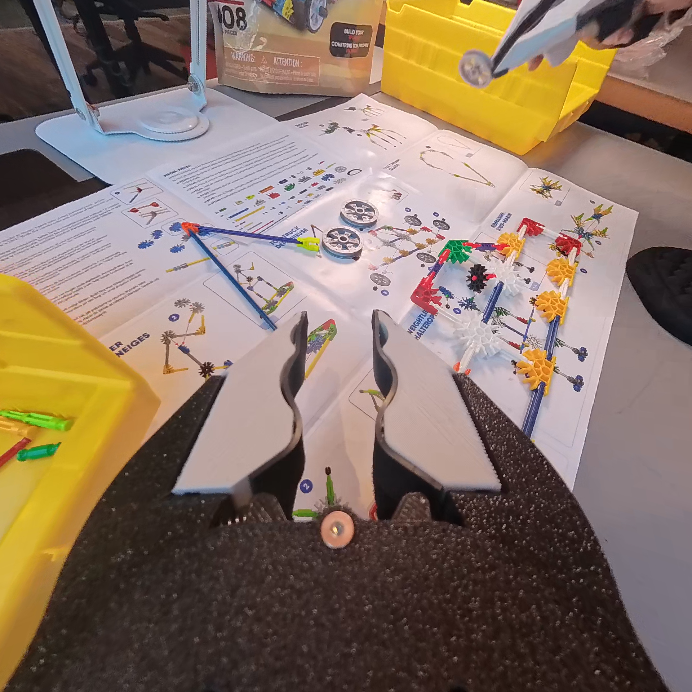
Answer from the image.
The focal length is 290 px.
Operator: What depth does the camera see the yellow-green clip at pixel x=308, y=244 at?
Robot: Estimated at 25.6 centimeters.
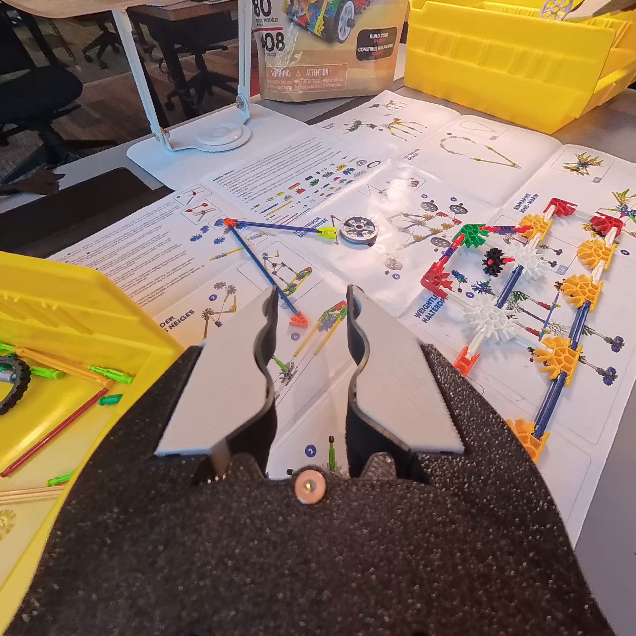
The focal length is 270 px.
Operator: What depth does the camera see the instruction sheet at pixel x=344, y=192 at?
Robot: Estimated at 30.6 centimeters.
